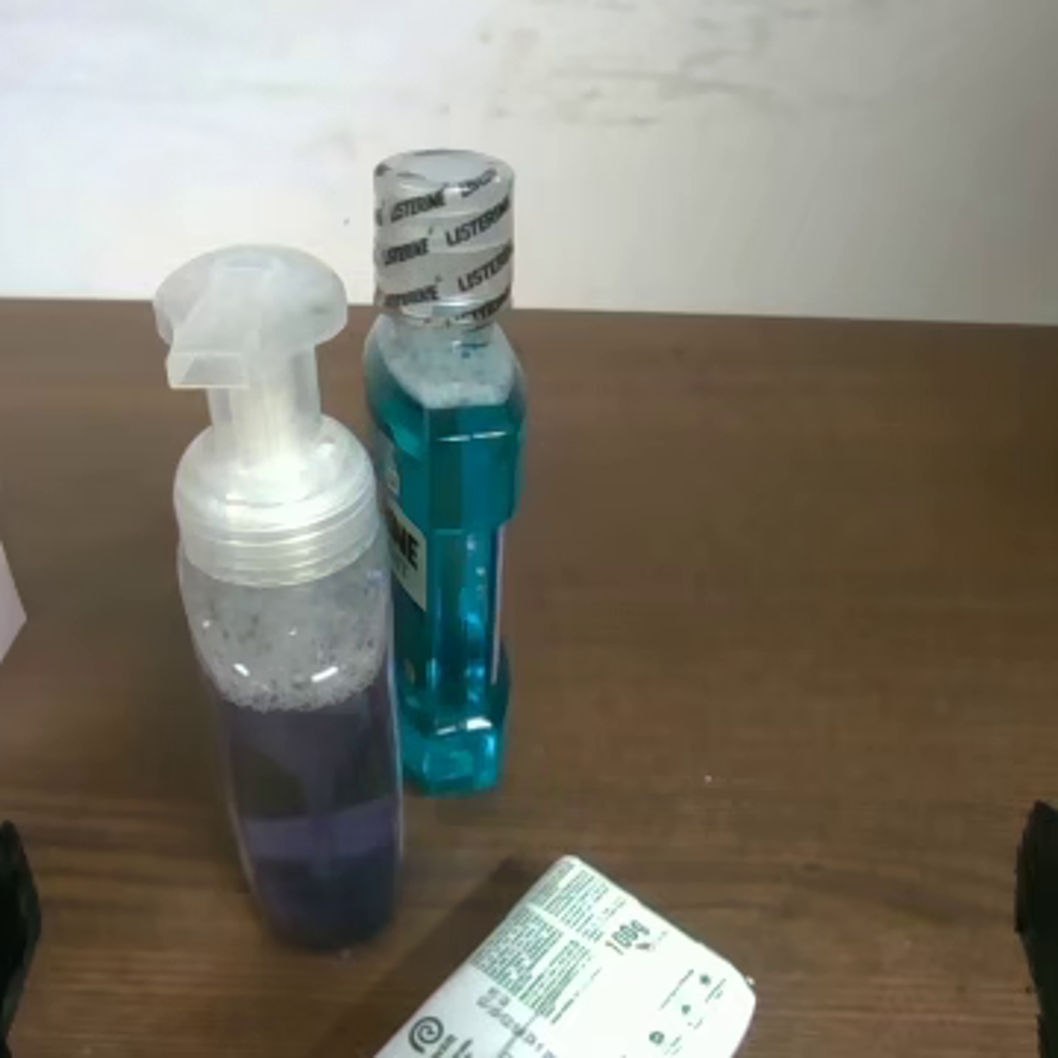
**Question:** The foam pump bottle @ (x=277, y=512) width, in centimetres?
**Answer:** 4.1 centimetres

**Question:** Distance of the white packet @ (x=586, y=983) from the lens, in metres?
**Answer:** 0.207 metres

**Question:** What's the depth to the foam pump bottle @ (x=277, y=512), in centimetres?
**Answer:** 18.2 centimetres

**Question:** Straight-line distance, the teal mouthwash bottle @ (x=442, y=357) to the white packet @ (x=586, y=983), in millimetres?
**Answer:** 141 millimetres

